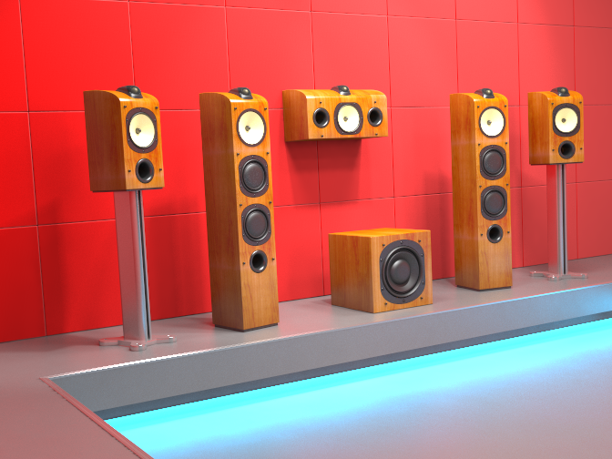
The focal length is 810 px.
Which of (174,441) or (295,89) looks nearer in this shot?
(174,441)

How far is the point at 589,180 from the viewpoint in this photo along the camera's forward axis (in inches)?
215

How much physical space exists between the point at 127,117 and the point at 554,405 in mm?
1970

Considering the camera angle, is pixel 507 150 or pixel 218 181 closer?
pixel 218 181

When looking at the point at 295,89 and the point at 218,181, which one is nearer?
the point at 218,181

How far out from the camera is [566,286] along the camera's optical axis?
4.32 meters

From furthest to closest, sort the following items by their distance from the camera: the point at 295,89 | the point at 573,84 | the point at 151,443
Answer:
1. the point at 573,84
2. the point at 295,89
3. the point at 151,443

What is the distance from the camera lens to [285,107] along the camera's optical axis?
13.6 ft

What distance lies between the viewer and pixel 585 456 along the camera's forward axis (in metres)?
2.55

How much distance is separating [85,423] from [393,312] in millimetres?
1847

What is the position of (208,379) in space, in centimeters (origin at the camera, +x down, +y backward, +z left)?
(59, -312, 38)

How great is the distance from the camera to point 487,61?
4.93m

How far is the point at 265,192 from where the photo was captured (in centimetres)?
352

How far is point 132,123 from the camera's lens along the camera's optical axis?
317 cm

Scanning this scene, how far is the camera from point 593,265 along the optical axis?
5089 mm

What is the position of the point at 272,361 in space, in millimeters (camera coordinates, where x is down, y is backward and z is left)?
(537, -3280, 136)

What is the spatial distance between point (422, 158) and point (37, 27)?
2.24 m

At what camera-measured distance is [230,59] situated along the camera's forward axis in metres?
4.00

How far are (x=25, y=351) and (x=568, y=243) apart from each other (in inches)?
141

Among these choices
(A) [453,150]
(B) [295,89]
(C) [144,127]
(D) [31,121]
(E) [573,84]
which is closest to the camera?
(C) [144,127]

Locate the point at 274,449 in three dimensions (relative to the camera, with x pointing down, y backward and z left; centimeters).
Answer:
(74, -271, 11)

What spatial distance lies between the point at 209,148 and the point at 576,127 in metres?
2.15

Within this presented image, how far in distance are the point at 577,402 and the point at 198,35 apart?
2358mm
